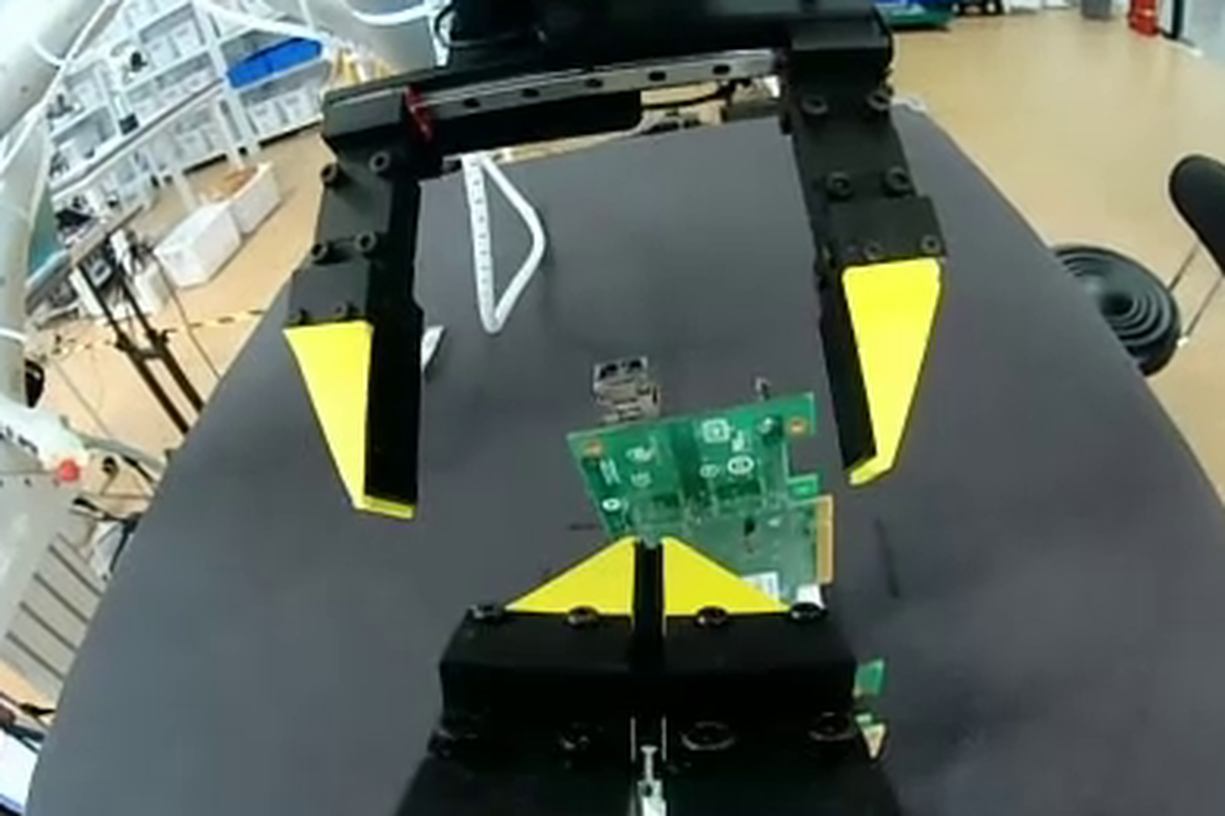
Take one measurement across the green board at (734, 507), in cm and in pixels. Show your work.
True size ≈ 6.5 cm
Endpoints: (606, 529), (822, 493)
Apparent size = sqrt((822 - 606)^2 + (529 - 493)^2) = 219 px
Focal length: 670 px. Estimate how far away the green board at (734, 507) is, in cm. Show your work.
Depth = focal length * true size / apparent size = 670 * 6.5 / 219 = 19.9 cm
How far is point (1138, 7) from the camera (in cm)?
311.6
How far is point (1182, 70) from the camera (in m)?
2.594
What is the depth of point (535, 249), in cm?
53.3
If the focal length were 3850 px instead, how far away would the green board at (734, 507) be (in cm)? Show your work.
Depth = focal length * true size / apparent size = 3850 * 6.5 / 219 = 114.3 cm
